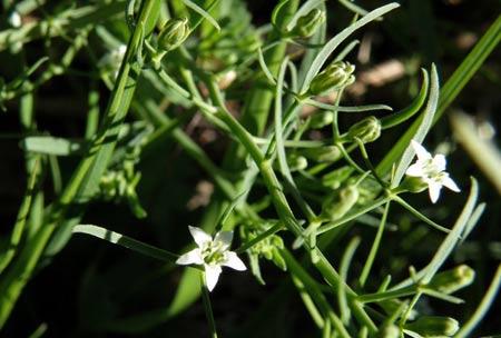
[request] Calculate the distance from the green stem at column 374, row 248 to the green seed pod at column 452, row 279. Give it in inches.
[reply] 0.5
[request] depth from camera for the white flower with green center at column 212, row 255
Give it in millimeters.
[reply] 114
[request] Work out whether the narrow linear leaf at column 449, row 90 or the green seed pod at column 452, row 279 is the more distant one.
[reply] narrow linear leaf
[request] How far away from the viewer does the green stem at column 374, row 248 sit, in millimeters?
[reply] 116
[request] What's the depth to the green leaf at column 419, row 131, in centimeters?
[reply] 11.3
